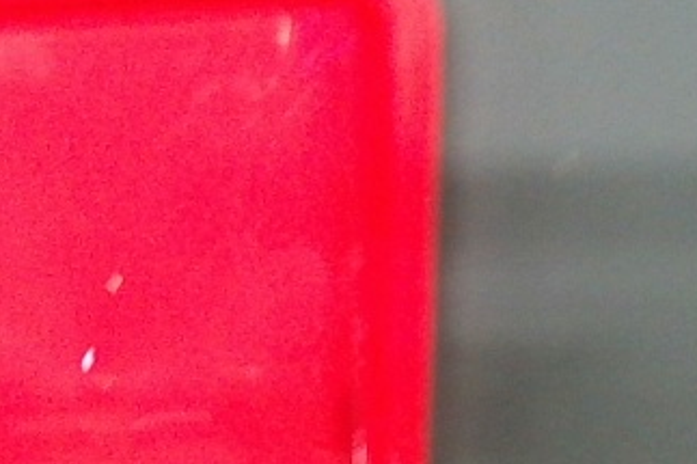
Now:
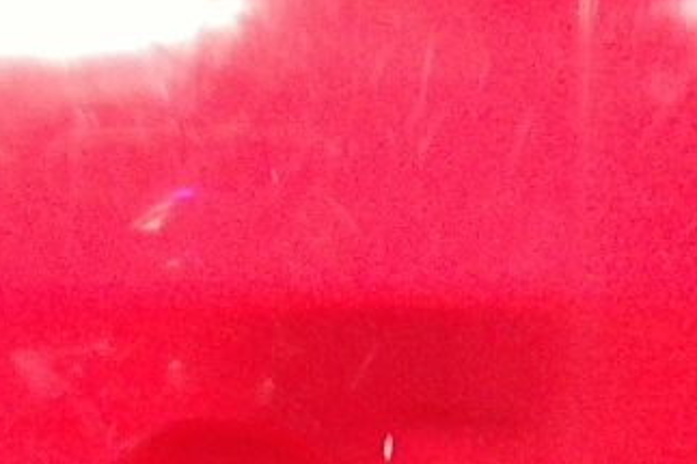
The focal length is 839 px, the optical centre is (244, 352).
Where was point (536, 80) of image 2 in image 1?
[168, 84]
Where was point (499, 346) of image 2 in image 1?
[168, 229]
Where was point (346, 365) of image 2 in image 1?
[87, 240]
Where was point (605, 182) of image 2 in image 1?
[214, 138]
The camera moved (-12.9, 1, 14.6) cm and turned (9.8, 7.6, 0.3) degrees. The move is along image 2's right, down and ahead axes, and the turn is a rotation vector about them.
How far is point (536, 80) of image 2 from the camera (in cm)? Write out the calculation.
Same point in image 1: (168, 84)
Lens distortion: small
Corrected for the turn = (168, 84) rotated by (-9.8, -7.6, -0.3) degrees = (58, 232)
Disparity in x = 58 - 536 = -478 px
Pixels from centre = 58 - 244 = -186 px
Depth = (focal length * move right - pixels from centre * move ahead) / disparity = (839 * (-12.9) - (-186) * 14.6) / (-478) = (-10823.1 - (-2715.6)) / (-478) = -8107.5 / (-478) = 17.0 cm
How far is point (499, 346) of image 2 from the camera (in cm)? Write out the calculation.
Same point in image 1: (168, 229)
Lens distortion: small
Corrected for the turn = (168, 229) rotated by (-9.8, -7.6, -0.3) degrees = (55, 373)
Disparity in x = 55 - 499 = -444 px
Pixels from centre = 55 - 244 = -189 px
Depth = (focal length * move right - pixels from centre * move ahead) / disparity = (839 * (-12.9) - (-189) * 14.6) / (-444) = (-10823.1 - (-2759.4)) / (-444) = -8063.7 / (-444) = 18.2 cm
